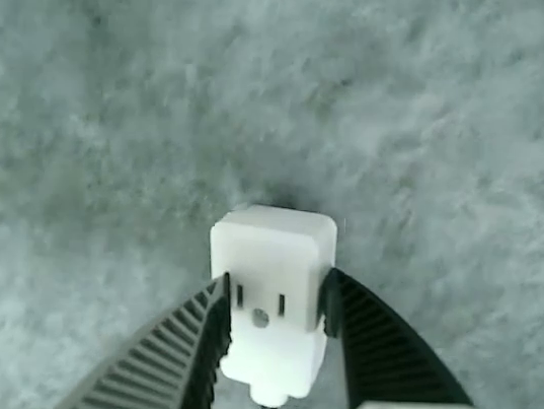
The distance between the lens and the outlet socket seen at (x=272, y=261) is 4 inches.
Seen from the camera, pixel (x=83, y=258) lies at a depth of 5 inches.
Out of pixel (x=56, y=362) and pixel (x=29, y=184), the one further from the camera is pixel (x=56, y=362).
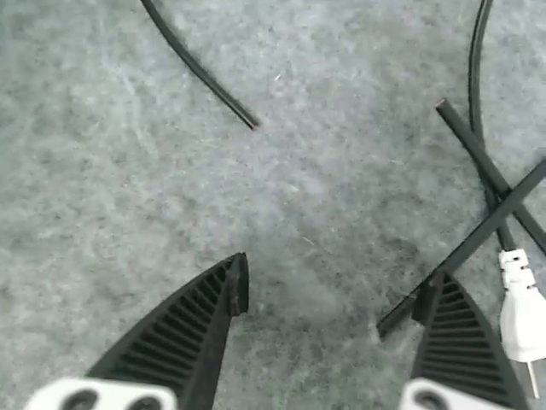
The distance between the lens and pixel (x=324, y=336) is 5 inches.
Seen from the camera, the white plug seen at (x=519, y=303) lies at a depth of 5 inches.
